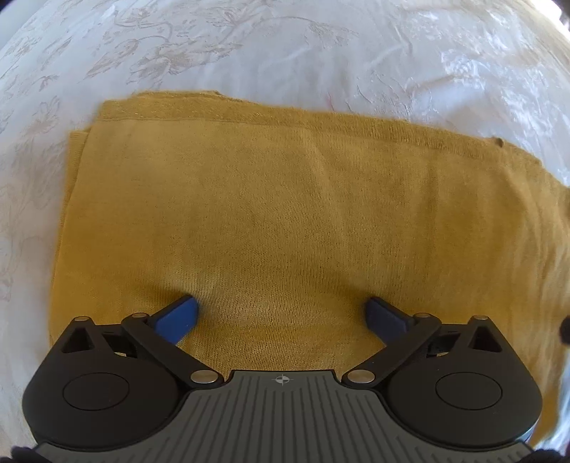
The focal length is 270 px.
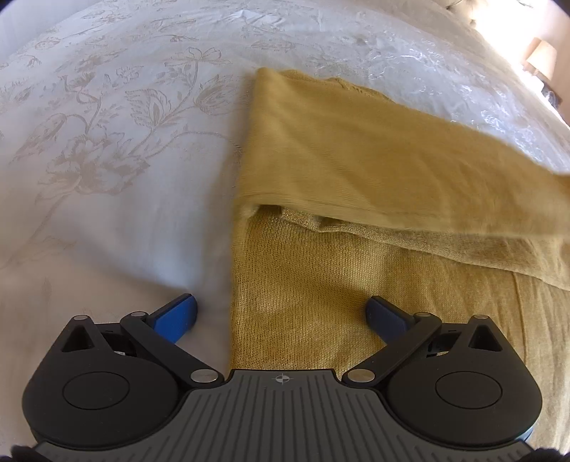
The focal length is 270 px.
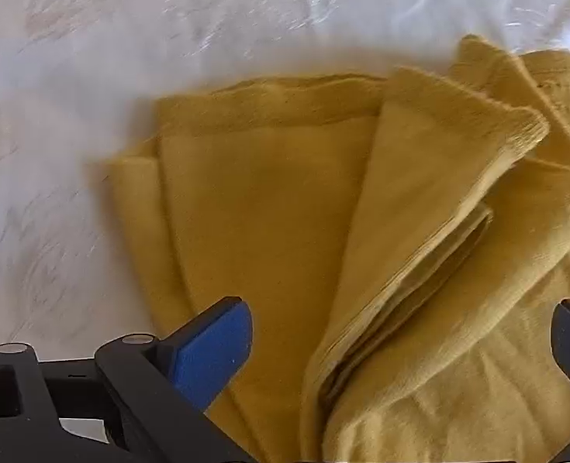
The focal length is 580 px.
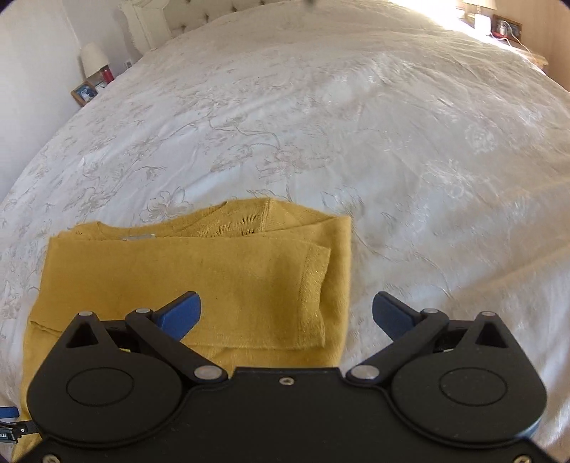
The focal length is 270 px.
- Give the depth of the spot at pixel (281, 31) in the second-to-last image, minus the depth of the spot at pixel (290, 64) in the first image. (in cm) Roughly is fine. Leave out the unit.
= 8
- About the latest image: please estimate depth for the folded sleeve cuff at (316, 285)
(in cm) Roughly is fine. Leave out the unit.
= 19
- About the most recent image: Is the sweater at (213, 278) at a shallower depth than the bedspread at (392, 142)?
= yep
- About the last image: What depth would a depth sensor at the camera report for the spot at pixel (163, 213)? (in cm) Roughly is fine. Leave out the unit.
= 27
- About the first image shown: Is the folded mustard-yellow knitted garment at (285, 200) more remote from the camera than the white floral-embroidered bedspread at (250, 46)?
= nope
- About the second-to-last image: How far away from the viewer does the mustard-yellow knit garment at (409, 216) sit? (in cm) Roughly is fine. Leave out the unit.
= 18
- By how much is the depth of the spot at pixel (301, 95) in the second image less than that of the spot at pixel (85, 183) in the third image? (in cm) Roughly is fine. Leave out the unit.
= 3
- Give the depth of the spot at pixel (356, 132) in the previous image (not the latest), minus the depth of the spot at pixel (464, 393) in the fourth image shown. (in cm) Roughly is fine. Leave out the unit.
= 18
